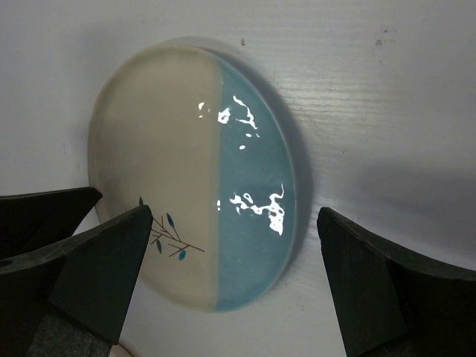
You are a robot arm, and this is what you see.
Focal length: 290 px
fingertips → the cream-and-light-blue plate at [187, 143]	3.3 inches
